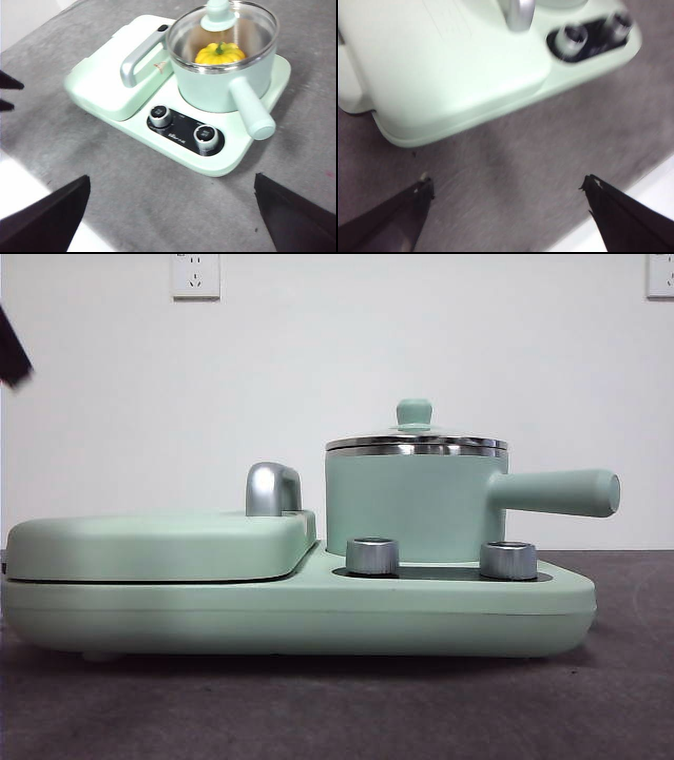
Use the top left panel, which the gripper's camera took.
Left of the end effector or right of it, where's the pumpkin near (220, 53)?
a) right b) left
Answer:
a)
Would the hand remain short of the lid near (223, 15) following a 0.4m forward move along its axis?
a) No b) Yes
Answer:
a)
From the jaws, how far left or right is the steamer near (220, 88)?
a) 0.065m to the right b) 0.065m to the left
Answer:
a)
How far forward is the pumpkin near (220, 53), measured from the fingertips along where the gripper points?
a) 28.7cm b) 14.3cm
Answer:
a)
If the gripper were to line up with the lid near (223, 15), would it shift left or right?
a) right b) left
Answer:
a)
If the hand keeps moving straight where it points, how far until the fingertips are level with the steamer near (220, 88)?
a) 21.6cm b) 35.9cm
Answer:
a)
